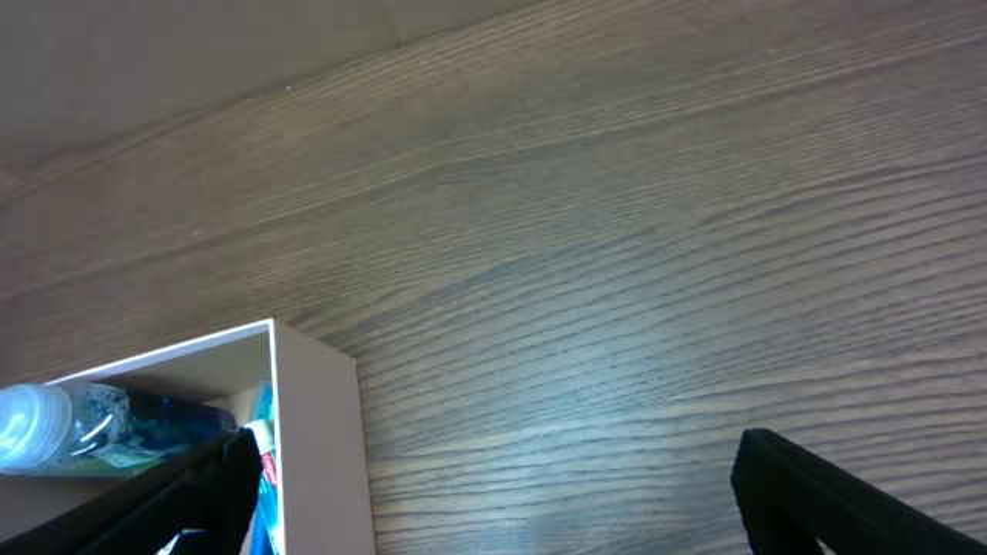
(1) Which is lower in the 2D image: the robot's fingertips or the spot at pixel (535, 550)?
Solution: The spot at pixel (535, 550)
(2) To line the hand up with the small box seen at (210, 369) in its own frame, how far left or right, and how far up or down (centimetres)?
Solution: Left by 18.0 cm, then down by 11.6 cm
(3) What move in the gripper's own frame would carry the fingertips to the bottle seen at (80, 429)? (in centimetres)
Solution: Left by 22.4 cm, then down by 11.8 cm, then forward by 13.8 cm
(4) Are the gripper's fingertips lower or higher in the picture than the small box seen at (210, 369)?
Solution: Lower
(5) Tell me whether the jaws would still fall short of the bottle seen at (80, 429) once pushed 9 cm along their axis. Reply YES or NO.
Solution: YES
